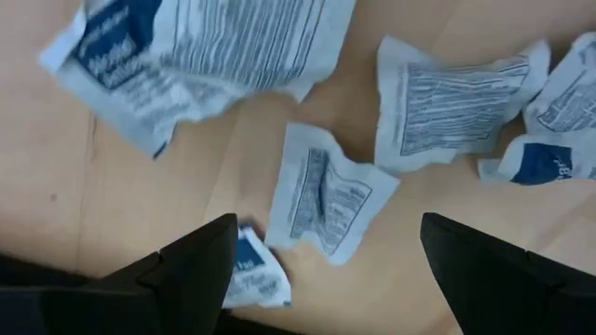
The spot at pixel (376, 173): more than 5 in from the lens or not? Return JSON.
Answer: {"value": false}
The spot at pixel (246, 288): more than 2.3 in from the lens or not? Return JSON.
Answer: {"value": true}
The spot at pixel (278, 81): more than 2 in from the lens or not? Return JSON.
Answer: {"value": true}
The spot at pixel (137, 42): more than 7 in from the lens or not? Return JSON.
Answer: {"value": false}
The spot at pixel (219, 275): more than 8 in from the lens or not? Return JSON.
Answer: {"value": false}
The spot at pixel (466, 46): more than 6 in from the lens or not? Return JSON.
Answer: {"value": false}
From where this photo was taken, how far away is the spot at pixel (464, 164) (inches)? Return JSON.
Answer: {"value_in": 4.3}
Distance from the spot at pixel (464, 164) to the spot at pixel (246, 288) (inches)? Return JSON.
Answer: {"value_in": 4.1}
